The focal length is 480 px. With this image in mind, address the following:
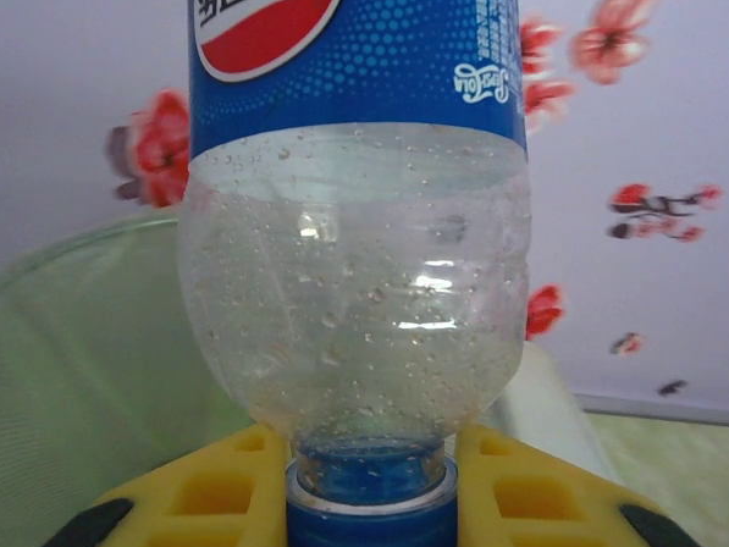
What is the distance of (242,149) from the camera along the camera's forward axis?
7.2 cm

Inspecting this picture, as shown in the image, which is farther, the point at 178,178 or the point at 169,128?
the point at 178,178

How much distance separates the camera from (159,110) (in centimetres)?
37.1

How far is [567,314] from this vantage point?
0.56 m

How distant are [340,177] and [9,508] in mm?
295

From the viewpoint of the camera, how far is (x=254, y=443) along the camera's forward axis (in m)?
0.08

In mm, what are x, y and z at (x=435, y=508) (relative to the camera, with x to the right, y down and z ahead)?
(10, 33, 67)

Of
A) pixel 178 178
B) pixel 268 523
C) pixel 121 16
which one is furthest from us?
pixel 178 178

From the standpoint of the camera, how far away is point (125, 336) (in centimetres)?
30.0

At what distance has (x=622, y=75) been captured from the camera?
37.5 centimetres

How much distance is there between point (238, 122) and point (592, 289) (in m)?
0.54

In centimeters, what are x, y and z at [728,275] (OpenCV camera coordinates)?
(41.1, 0.2, 53.5)

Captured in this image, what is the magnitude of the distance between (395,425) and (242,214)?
0.04 meters

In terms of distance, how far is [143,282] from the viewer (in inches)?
11.31

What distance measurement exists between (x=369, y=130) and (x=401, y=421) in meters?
0.04

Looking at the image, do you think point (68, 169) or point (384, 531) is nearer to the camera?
point (384, 531)

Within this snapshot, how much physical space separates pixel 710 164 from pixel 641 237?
90 millimetres

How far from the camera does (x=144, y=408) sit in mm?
336

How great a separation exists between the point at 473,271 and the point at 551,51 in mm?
359

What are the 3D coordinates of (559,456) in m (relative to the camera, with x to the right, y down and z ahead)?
(0.190, 0.177, 0.463)

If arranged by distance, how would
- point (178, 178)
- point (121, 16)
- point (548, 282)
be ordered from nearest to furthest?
point (121, 16)
point (178, 178)
point (548, 282)

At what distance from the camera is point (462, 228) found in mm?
69

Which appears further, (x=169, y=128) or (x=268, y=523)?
(x=169, y=128)
